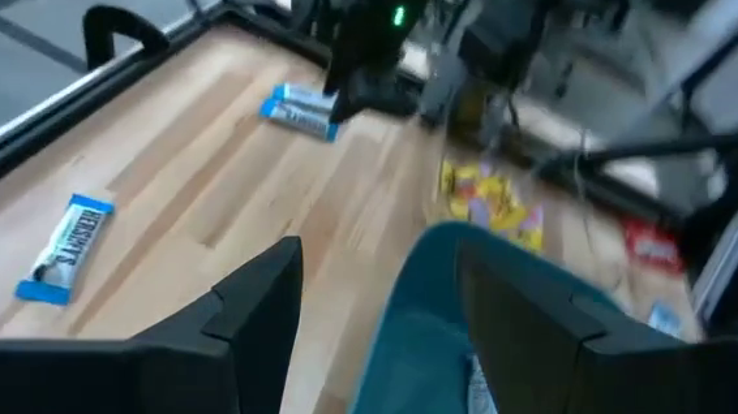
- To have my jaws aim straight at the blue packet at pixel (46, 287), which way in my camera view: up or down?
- down
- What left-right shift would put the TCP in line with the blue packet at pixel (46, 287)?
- left by 23.2 cm
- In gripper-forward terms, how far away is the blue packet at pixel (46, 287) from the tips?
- approximately 16.7 cm
